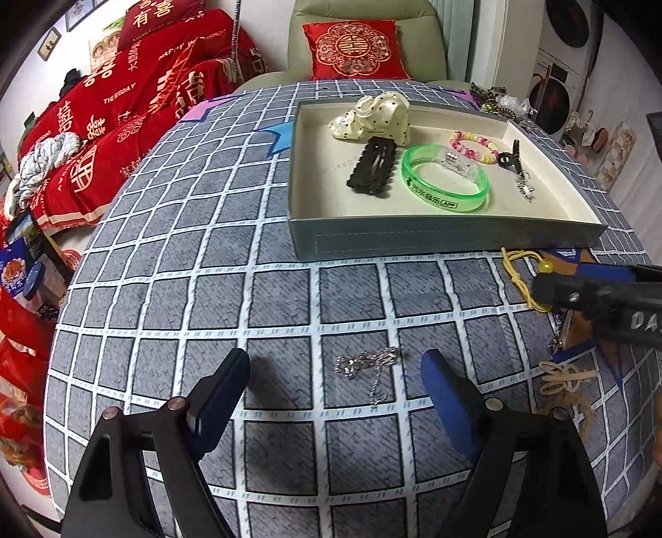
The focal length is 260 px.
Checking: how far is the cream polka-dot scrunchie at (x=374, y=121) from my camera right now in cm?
19.0
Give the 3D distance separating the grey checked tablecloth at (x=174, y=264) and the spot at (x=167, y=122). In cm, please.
98.7
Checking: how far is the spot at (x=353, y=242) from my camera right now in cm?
13.9
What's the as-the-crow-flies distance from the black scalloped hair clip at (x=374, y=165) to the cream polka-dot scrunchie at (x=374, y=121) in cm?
4.8
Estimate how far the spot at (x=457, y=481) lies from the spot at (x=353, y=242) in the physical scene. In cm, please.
13.8
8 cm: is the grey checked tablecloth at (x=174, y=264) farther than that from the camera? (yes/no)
Yes
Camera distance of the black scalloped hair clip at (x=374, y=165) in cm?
19.0
